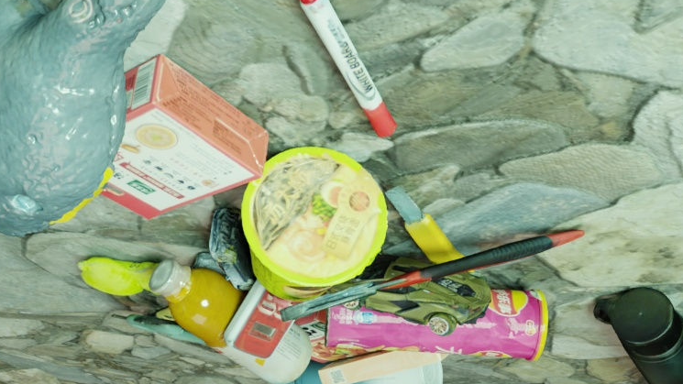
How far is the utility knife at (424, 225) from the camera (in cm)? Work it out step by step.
Edge pixels: (390, 188), (449, 261)
True size across the line of sight: about 8.4 cm
Size in the image = sqrt((449 - 390)^2 + (261 - 188)^2) = 94 px
Focal length: about 840 px
Depth = focal length * true size / size in the image = 840 * 8.4 / 94 = 75.1 cm
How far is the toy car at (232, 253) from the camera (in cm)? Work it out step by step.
Edge pixels: (219, 206), (241, 289)
True size across the line of sight: about 8.0 cm
Size in the image = sqrt((241 - 219)^2 + (289 - 206)^2) = 86 px
Depth = focal length * true size / size in the image = 840 * 8.0 / 86 = 78.1 cm
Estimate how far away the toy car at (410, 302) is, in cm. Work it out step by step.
Edge pixels: (345, 305), (490, 287)
True size across the line of sight: about 13.5 cm
Size in the image = sqrt((490 - 345)^2 + (305 - 287)^2) = 146 px
Depth = focal length * true size / size in the image = 840 * 13.5 / 146 = 77.7 cm
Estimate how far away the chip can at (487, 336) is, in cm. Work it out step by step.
Edge pixels: (326, 314), (548, 326)
True size across the line of sight: about 22.1 cm
Size in the image = sqrt((548 - 326)^2 + (326 - 314)^2) = 222 px
Depth = focal length * true size / size in the image = 840 * 22.1 / 222 = 83.6 cm
